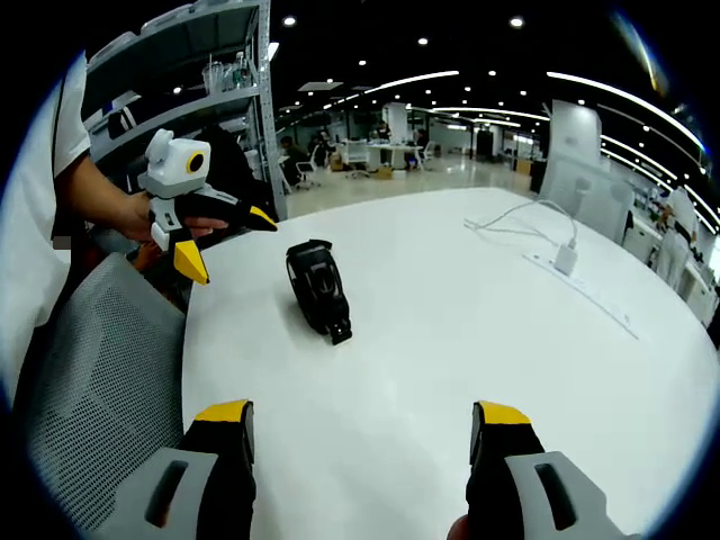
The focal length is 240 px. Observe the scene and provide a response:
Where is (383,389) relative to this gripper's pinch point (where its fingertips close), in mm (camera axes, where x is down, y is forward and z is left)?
(28, 65, -14)

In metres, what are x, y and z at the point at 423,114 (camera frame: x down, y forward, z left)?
(-4.138, 4.552, -1.477)

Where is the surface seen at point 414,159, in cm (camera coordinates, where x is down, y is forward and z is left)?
(-244.5, 409.4, -101.0)

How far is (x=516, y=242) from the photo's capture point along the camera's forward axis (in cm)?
39.6

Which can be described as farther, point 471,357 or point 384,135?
point 384,135

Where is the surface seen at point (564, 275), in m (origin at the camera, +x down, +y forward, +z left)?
(-0.017, 0.296, -0.340)

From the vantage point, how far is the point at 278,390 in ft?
0.642

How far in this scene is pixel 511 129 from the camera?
3.961m

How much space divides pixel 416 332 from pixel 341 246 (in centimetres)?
24.6

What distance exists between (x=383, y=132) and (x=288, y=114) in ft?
7.624

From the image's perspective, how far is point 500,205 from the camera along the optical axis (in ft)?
2.015

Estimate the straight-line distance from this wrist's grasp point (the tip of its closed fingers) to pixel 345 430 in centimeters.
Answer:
6.5

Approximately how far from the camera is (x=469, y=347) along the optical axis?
0.216 meters

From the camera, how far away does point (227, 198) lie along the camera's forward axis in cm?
24.9

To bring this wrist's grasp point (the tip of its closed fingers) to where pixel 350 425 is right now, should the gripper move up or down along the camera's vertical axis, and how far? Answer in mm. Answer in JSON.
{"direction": "down", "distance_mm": 49}

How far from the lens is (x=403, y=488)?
4.71 inches

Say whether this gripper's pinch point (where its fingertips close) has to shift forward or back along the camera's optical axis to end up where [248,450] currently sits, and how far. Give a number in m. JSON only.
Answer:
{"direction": "back", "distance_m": 0.055}

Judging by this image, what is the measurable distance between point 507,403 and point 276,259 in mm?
420

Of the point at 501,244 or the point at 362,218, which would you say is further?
the point at 362,218

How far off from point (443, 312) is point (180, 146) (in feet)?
1.165

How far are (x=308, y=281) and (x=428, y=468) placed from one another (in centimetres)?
20.3

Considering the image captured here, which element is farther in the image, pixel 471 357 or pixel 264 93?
pixel 264 93

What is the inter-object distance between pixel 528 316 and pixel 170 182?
43.9 centimetres

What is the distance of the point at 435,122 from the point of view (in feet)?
15.109

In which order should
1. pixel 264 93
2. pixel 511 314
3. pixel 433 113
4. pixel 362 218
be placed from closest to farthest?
1. pixel 511 314
2. pixel 362 218
3. pixel 264 93
4. pixel 433 113

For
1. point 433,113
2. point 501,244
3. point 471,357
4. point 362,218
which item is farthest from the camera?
point 433,113

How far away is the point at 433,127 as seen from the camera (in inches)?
184.34
